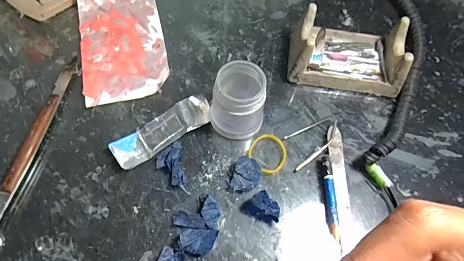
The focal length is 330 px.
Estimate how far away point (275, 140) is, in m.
0.26
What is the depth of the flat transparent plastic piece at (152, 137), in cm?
26.7
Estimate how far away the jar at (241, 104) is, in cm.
25.9
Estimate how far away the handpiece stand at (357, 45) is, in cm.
29.6
